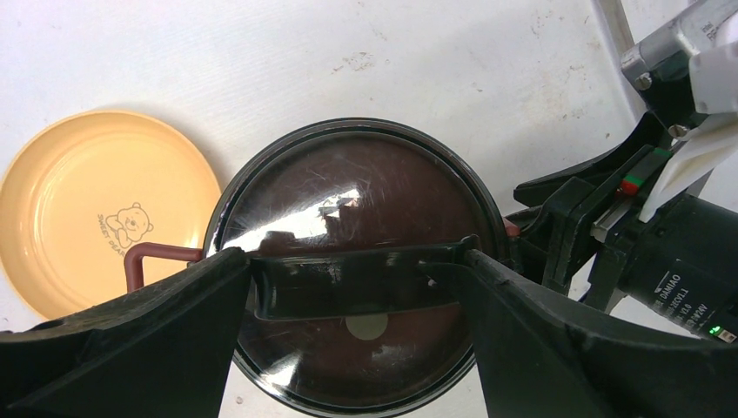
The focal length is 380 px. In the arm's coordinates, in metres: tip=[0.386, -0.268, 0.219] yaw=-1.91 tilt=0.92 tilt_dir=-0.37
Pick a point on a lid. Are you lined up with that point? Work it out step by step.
Lid: pixel (354, 185)
Going straight down, the gripper lands at: (354, 256)
Gap right in the picture ~ 0.001 m
Gap up in the picture ~ 0.031 m
Picture right, in the arm's axes = (cos(yaw), sin(yaw)) = (cos(-1.91), sin(-1.91)) = (-0.333, -0.943)
Picture up, in the arm's axes = (-sin(yaw), cos(yaw)) = (0.943, -0.333)
Move = gap right * picture right + gap up * picture up = 0.001 * (-0.333, -0.943) + 0.031 * (0.943, -0.333) = (0.029, -0.011) m
Target = tip + move = (0.386, -0.268) + (0.029, -0.011) = (0.415, -0.279) m
Length of the move = sqrt(0.029**2 + (-0.011)**2) = 0.031 m
Lined up (within 0.02 m)? 0.031 >= 0.02, so no
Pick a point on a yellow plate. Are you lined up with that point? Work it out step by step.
Yellow plate: pixel (109, 187)
Going straight down, the gripper lands at: (354, 256)
Gap right in the picture ~ -0.226 m
Gap up in the picture ~ 0.045 m
Picture right, in the arm's axes = (cos(yaw), sin(yaw)) = (cos(-1.91), sin(-1.91)) = (-0.333, -0.943)
Picture up, in the arm's axes = (-sin(yaw), cos(yaw)) = (0.943, -0.333)
Move = gap right * picture right + gap up * picture up = -0.226 * (-0.333, -0.943) + 0.045 * (0.943, -0.333) = (0.118, 0.198) m
Target = tip + move = (0.386, -0.268) + (0.118, 0.198) = (0.504, -0.070) m
Length of the move = sqrt(0.118**2 + 0.198**2) = 0.230 m
Lined up (within 0.02 m)? 0.230 >= 0.02, so no
